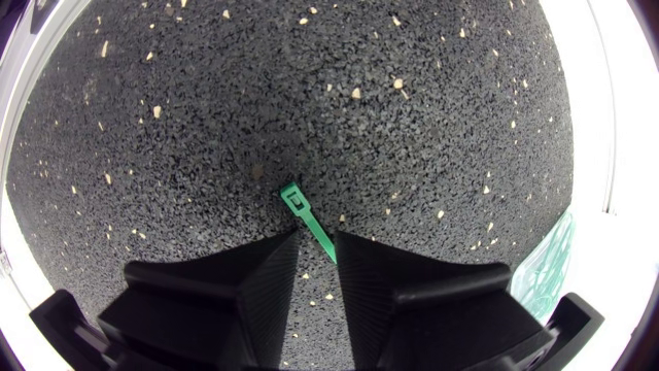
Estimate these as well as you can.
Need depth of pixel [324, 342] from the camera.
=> 14.0 cm
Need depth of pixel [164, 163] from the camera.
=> 9.6 cm
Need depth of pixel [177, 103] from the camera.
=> 9.1 cm
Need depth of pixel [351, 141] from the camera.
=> 10.6 cm
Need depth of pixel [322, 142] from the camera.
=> 10.4 cm
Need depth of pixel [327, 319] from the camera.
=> 13.3 cm
